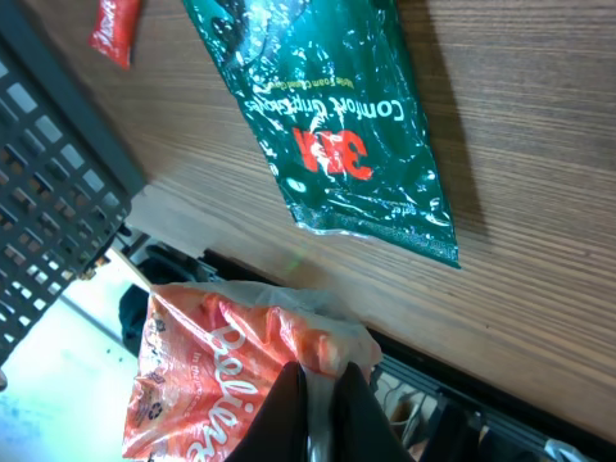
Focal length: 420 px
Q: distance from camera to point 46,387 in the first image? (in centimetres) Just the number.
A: 247.8
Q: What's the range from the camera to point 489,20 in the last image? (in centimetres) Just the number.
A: 14.4
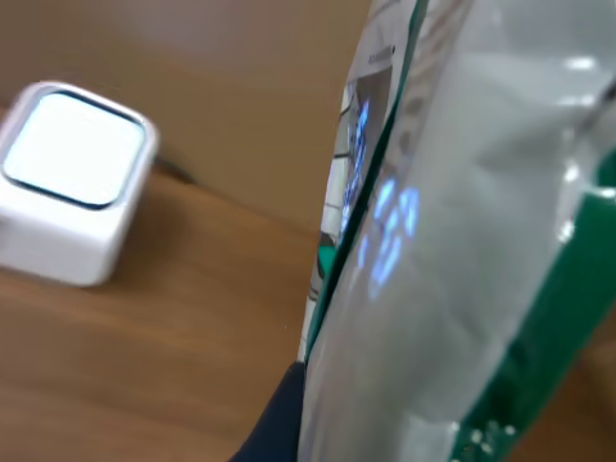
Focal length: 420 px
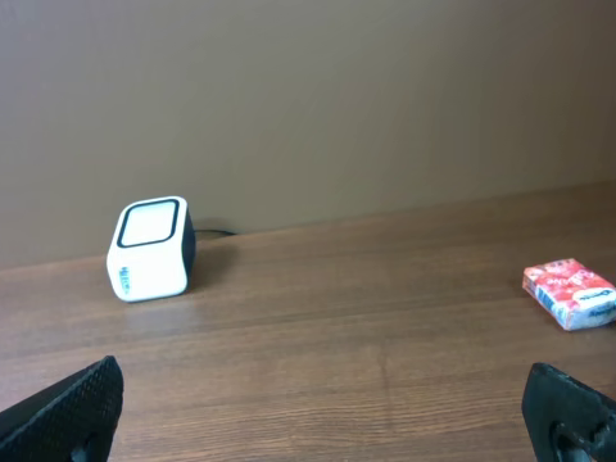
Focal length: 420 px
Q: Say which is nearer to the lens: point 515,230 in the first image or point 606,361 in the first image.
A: point 515,230 in the first image
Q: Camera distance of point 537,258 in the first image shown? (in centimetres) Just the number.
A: 21.7
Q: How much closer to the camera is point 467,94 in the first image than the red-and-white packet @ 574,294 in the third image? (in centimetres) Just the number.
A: 18.5
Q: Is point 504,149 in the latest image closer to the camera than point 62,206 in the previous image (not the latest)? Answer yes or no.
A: No
